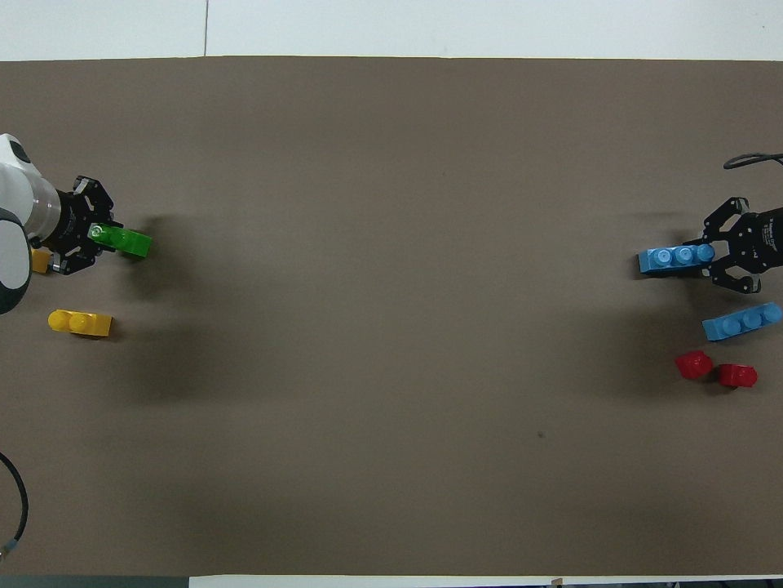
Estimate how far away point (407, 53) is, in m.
0.904
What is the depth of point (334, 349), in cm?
84.7
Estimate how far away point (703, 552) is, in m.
0.814
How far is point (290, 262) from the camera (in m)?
0.869
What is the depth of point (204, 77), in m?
0.892
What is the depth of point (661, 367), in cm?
84.4
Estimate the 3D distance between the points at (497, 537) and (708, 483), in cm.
32.1
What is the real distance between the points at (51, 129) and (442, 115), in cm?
62.2
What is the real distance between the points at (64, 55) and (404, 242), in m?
0.637
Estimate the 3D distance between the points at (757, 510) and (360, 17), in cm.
97.3
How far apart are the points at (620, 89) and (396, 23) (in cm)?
37.8
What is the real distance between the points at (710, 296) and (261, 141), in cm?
73.8
